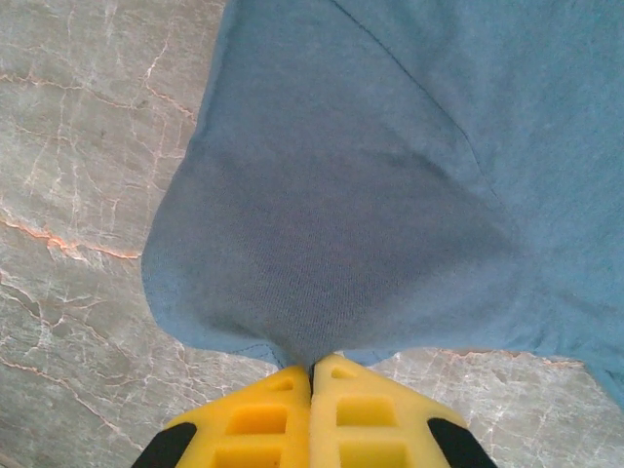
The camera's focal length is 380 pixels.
- how much deeper in the frame is the point at (104, 377) than the point at (422, 175)
Round it. Write numbers in words.
- three centimetres
- Depth of the point at (88, 145) from the viewer? Round it. Write numbers in words.
- seventeen centimetres
- Tell me how far into the scene the point at (478, 269) sits, measured from the camera. Round it. Write numbers in words.
- seventeen centimetres
- Given 30 centimetres, is the point at (402, 193) nearer the camera than that? (yes/no)
- yes
- How far away does the point at (554, 169) sit from the point where this was shot? Round it. Write numbers in words.
- seventeen centimetres
